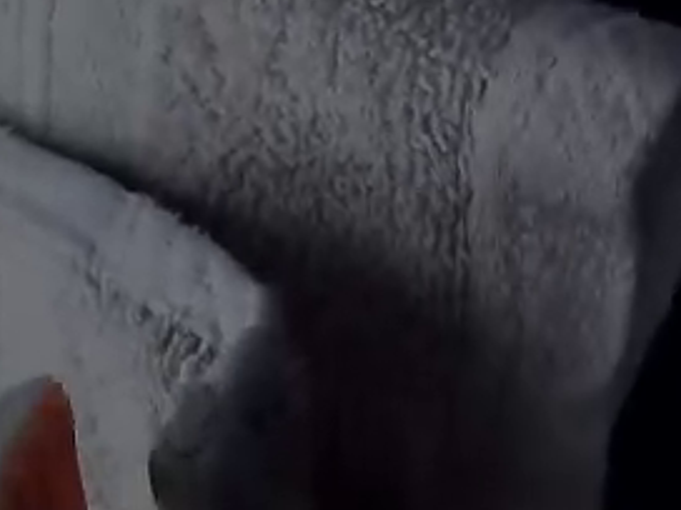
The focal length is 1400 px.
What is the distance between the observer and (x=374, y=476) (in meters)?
0.153

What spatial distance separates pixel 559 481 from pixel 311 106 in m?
0.048

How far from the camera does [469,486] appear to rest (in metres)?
0.149

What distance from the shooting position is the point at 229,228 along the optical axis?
0.527ft

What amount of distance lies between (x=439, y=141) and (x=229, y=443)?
3.8 centimetres

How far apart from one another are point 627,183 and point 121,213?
0.064 m

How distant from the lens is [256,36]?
0.155m

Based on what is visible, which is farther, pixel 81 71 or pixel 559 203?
pixel 81 71

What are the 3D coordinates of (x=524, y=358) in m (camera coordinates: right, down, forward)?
(0.019, 0.011, 0.143)

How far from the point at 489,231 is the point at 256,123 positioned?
3.1 centimetres

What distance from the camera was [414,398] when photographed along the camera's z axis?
15.0 cm

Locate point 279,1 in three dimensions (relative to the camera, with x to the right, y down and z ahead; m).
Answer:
(-0.007, -0.028, 0.153)

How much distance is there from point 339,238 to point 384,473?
2.7 centimetres

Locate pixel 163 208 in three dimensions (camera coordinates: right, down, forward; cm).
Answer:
(-2.1, -0.5, 16.4)

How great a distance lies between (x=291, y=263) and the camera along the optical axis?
0.512 ft

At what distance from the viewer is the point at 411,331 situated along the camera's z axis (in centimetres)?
14.9

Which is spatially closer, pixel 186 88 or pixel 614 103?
pixel 614 103

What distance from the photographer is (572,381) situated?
0.460 feet

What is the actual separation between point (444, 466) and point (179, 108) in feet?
0.170

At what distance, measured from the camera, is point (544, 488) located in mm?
145
